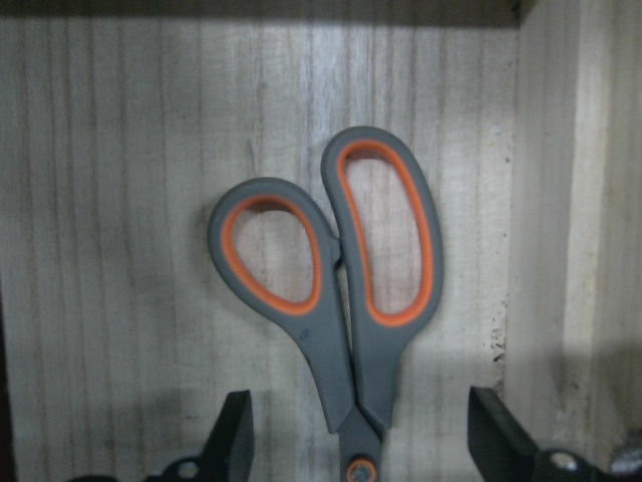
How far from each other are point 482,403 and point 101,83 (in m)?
0.161

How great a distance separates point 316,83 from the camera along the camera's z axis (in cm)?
16.0

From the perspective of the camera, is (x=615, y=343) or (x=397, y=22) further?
(x=397, y=22)

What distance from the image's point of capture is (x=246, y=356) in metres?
0.169

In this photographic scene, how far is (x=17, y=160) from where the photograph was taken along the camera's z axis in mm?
163

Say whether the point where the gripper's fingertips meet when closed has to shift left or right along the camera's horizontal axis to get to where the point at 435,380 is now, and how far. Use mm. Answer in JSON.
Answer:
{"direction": "right", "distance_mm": 30}

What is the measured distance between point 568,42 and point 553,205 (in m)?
0.046

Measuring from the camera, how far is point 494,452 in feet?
0.414

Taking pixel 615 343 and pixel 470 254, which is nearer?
pixel 615 343

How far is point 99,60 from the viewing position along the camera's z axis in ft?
0.520

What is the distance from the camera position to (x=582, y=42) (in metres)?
0.125

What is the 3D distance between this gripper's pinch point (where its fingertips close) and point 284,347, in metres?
0.034

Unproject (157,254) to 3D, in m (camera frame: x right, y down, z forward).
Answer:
(-0.058, 0.004, 0.165)

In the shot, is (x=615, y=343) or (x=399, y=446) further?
(x=399, y=446)

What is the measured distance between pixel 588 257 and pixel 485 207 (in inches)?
1.67

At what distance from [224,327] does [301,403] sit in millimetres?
40

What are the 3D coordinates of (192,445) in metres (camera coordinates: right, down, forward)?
(-0.048, 0.075, 0.172)

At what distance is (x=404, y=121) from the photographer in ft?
0.532

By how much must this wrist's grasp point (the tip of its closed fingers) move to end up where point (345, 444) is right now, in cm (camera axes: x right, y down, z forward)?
(-0.4, 1.4, 0.6)

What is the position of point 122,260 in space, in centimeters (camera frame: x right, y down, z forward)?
(-7.1, 0.6, 16.5)

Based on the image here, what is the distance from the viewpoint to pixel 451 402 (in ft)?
0.566

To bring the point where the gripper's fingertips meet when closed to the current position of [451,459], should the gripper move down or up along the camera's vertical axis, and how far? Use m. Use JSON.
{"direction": "down", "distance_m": 0.024}

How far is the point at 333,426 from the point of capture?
165mm

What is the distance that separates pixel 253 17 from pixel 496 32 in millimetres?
83

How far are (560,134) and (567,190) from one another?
17mm
